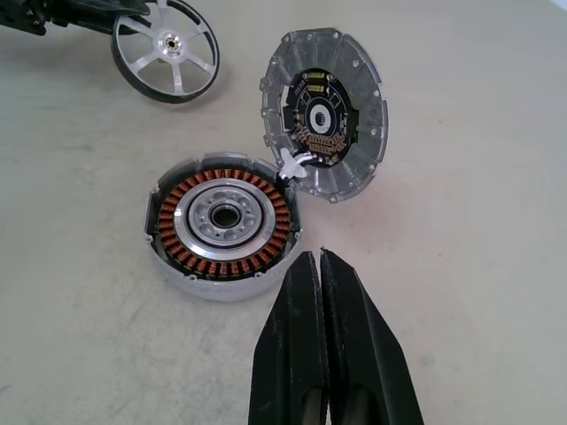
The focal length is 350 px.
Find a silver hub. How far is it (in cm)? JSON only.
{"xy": [223, 218], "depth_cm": 20.5}
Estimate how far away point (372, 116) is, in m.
0.161
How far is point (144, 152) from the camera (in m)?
0.259
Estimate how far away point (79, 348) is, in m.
0.174
